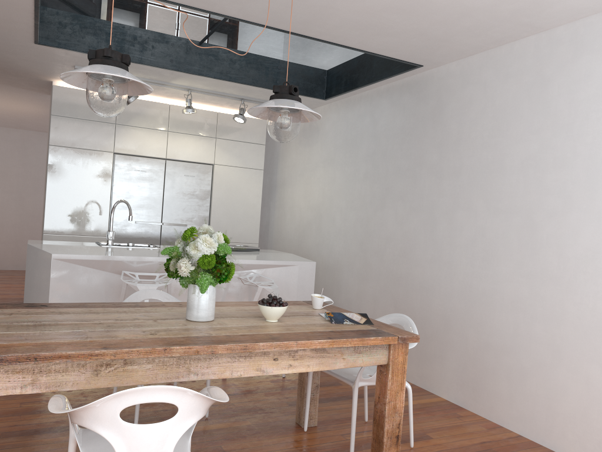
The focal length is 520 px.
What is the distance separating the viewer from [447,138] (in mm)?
3950

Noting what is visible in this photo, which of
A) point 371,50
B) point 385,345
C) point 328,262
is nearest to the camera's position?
point 385,345

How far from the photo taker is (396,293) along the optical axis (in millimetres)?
4390

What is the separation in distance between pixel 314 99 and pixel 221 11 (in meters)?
2.28

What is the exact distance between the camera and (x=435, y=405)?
3655mm

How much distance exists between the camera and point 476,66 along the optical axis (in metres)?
3.73

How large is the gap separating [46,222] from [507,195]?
4.43m

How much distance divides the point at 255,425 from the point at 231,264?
1.19 m

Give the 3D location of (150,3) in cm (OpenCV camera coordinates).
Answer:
(-115, -170, 399)

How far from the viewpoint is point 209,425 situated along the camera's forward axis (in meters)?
3.04

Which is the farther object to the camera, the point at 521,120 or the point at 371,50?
the point at 371,50

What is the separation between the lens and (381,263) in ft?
15.1

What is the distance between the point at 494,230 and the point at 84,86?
8.63 feet

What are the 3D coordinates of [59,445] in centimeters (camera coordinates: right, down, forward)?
(-123, 111, 265)

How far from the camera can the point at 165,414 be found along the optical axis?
3155 millimetres

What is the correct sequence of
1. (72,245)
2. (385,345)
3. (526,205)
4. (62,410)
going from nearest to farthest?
(62,410), (385,345), (526,205), (72,245)

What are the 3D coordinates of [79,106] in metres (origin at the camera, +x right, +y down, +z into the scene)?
(-2.32, -1.25, 5.47)

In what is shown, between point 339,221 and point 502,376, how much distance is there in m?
2.34

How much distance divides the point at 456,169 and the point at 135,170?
140 inches

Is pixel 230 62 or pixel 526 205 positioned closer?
pixel 526 205

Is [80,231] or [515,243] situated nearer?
[515,243]

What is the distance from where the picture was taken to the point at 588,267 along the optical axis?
2.89 meters

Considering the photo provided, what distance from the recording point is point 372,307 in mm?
4685
